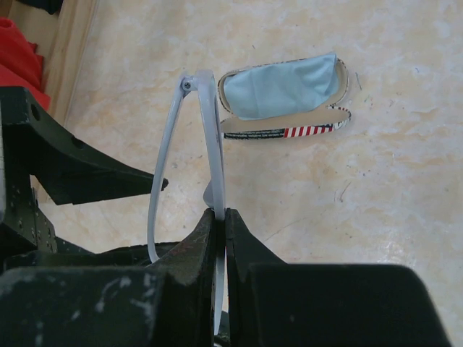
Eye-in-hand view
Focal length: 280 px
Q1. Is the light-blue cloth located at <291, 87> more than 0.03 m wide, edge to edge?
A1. yes

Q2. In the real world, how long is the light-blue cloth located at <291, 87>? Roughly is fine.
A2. 0.14 m

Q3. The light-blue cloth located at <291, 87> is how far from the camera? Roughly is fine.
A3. 0.34 m

